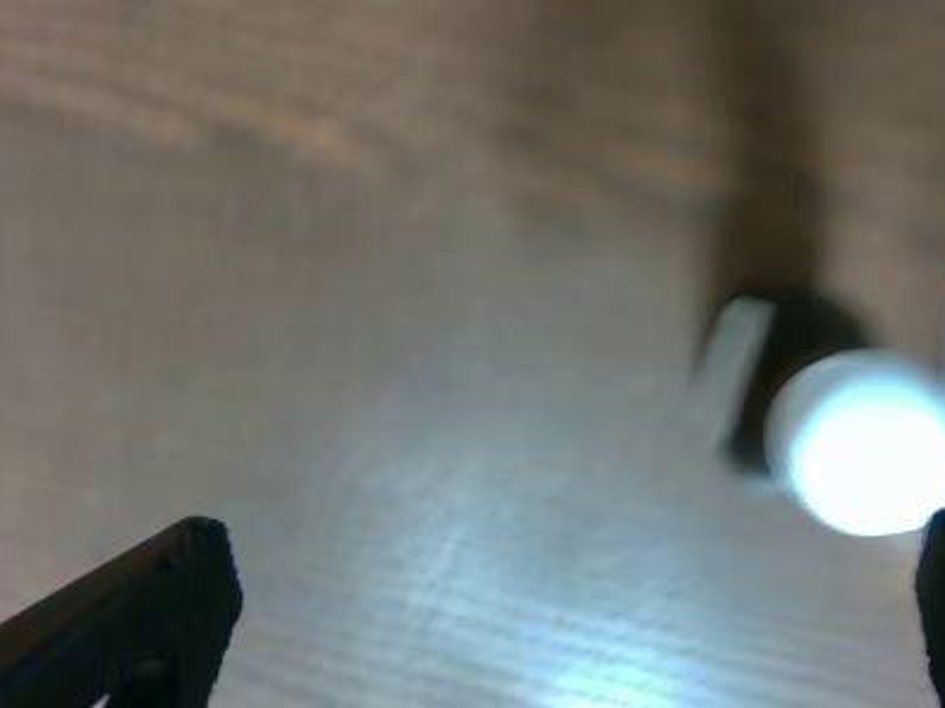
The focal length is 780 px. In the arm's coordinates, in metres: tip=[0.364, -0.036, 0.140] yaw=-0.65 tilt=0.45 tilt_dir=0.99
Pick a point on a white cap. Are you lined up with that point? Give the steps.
White cap: pixel (869, 424)
Where the gripper would land: (572, 380)
Error right in the picture ≈ 0.052 m
Error up in the picture ≈ 0.009 m (as if seen from straight overhead; perspective puts the point's pixel below the landing spot)
Picture right, in the arm's axes = (cos(yaw), sin(yaw)) = (cos(-0.65), sin(-0.65)) = (0.796, -0.605)
Picture up, in the arm's axes = (-sin(yaw), cos(yaw)) = (0.605, 0.796)
Move = error right · picture right + error up · picture up = 0.052 · (0.796, -0.605) + 0.009 · (0.605, 0.796) = (0.047, -0.024) m
New position = tip + move = (0.364, -0.036) + (0.047, -0.024) = (0.411, -0.060) m
Length of the move = √(0.047² + (-0.024)²) = 0.053 m
Lined up (within 0.02 m)? 0.053 ≥ 0.02, so no
